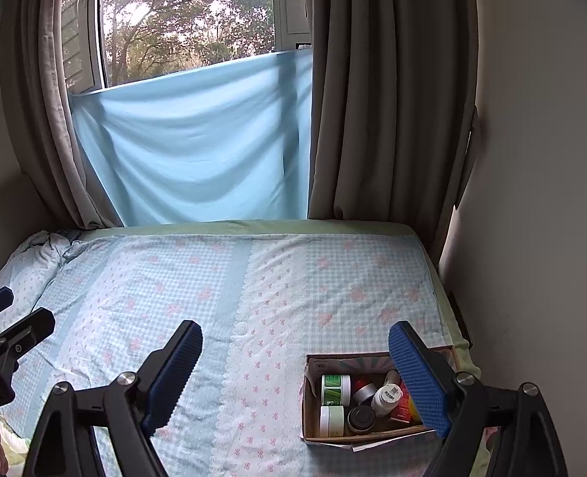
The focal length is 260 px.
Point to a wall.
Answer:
(547,219)

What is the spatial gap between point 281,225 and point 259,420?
0.667 metres

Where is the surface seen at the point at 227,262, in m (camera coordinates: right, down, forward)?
(-0.216, 0.077, 0.825)

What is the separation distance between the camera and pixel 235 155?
1.076m

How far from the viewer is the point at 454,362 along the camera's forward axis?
40.9cm

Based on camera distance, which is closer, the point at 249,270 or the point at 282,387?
the point at 282,387

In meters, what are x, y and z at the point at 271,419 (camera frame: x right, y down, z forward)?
(-0.046, 0.377, 0.446)

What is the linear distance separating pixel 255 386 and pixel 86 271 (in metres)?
0.853

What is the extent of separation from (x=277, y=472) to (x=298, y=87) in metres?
1.176

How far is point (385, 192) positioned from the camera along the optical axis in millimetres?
933

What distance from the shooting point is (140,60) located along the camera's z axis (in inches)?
32.00

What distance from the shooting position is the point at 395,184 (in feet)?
3.014

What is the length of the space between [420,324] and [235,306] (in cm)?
50.3

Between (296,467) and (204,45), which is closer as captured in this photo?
(296,467)

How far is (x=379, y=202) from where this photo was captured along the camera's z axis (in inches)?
37.79

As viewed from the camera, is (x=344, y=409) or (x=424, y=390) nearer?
(x=424, y=390)

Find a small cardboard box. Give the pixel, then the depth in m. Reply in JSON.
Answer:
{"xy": [312, 393], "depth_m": 0.450}

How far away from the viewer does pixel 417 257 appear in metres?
0.786

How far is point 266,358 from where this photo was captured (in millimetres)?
564

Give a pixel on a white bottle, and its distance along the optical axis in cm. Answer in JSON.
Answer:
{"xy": [386, 397], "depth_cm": 37.7}
